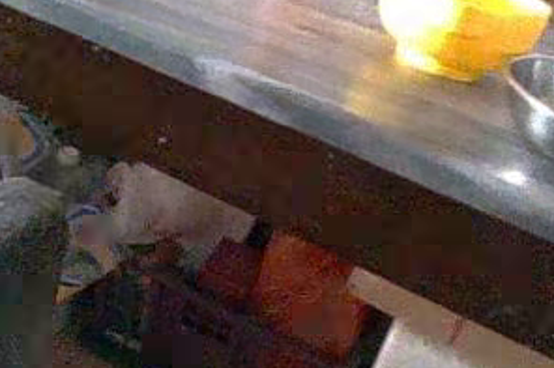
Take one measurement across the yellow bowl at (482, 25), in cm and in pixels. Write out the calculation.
True size ≈ 10.0 cm
Opposite edges: (379, 0), (538, 40)
Apparent size = sqrt((538 - 379)^2 + (40 - 0)^2) = 164 px
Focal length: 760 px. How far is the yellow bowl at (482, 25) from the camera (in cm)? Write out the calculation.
Distance = focal length * true size / apparent size = 760 * 10.0 / 164 = 46.3 cm
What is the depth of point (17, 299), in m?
0.081
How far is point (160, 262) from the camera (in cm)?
108.9
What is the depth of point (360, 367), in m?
1.037
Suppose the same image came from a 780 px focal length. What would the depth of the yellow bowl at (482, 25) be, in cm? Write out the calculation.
Distance = focal length * true size / apparent size = 780 * 10.0 / 164 = 47.6 cm
